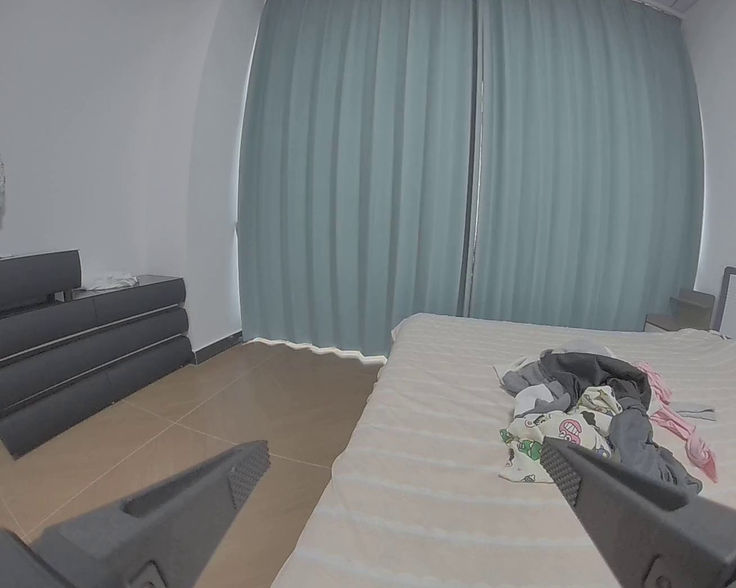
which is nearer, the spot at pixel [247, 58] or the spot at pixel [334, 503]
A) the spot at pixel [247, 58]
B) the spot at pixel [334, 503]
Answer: B
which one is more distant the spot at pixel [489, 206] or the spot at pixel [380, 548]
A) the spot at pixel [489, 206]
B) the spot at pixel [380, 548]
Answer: A
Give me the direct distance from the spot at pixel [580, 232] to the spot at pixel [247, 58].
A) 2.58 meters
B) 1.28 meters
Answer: A
